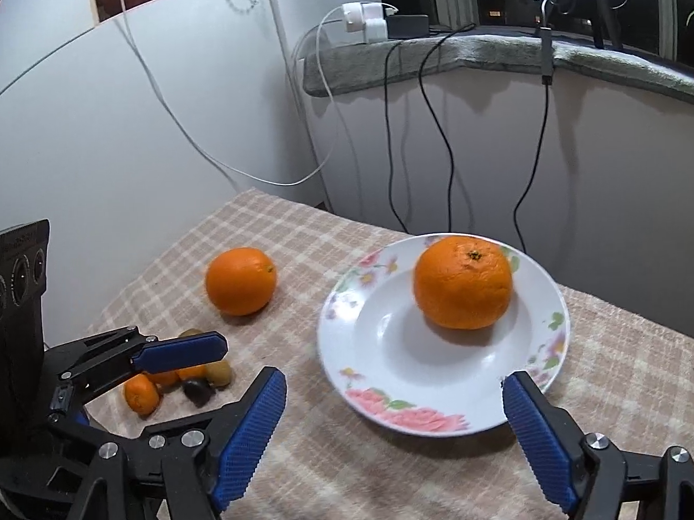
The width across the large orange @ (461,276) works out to 69mm.
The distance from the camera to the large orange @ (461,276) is 207mm.
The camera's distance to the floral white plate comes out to 218mm.
